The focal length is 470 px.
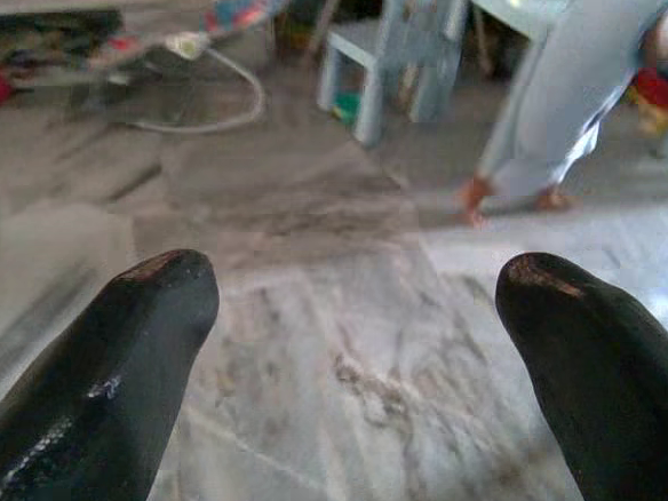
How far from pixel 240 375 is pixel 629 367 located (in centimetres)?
89.7

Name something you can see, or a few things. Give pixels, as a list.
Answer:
- wire-framed seat (197, 84)

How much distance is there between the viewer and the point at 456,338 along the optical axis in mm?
995

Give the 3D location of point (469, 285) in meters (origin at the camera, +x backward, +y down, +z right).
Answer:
(-1.103, 0.083, 0.320)

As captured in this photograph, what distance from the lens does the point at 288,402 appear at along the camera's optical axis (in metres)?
0.88

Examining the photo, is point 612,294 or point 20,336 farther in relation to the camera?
point 20,336

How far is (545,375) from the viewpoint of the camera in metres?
0.09

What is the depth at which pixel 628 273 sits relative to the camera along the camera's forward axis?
115.7cm

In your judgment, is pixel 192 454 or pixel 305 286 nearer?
pixel 192 454

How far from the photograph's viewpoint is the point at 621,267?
117.2cm

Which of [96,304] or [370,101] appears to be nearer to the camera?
[96,304]

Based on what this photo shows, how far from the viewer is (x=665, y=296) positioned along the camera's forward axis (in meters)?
1.11

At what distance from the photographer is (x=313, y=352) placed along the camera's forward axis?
0.95m

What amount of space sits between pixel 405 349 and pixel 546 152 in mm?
569

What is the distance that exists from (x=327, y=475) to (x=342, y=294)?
391mm

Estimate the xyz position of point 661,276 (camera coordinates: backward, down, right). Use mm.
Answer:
(-1160, 64, 817)

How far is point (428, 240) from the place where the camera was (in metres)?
1.20

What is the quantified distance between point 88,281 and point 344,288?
577 mm
